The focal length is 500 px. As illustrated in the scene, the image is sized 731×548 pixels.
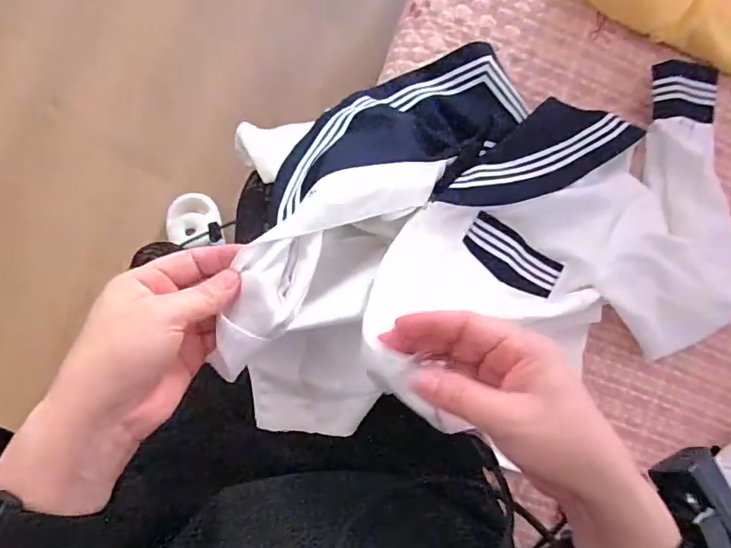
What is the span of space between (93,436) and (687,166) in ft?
1.90

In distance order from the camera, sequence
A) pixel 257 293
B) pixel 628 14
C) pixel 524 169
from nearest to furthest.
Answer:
pixel 257 293
pixel 524 169
pixel 628 14

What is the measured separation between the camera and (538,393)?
0.24m

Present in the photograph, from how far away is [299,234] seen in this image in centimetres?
32.2

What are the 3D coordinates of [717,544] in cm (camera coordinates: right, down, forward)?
(18.6, 14.3, 23.9)

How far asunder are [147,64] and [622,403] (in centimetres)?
112.8

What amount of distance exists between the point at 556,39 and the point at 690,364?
0.39 metres

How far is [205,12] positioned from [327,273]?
0.93 metres

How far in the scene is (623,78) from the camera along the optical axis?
1.728ft

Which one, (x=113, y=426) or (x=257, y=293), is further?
(x=257, y=293)

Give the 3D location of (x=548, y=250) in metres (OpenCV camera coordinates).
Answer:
(0.175, -0.022, 0.461)

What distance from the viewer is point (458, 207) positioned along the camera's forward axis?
44.4 cm

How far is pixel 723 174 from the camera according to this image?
0.54 metres

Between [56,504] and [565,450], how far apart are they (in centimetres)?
25.0

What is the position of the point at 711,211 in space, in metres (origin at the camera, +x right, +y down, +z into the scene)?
(0.373, -0.067, 0.508)

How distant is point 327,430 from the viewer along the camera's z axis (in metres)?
0.38

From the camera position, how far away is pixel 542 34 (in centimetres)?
53.3

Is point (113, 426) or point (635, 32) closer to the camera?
point (113, 426)

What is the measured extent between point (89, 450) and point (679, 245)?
0.48 meters

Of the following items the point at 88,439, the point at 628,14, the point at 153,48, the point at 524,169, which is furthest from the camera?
the point at 153,48

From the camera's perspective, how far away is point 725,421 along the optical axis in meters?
0.53

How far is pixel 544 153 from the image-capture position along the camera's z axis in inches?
17.44

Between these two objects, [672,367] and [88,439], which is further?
[672,367]
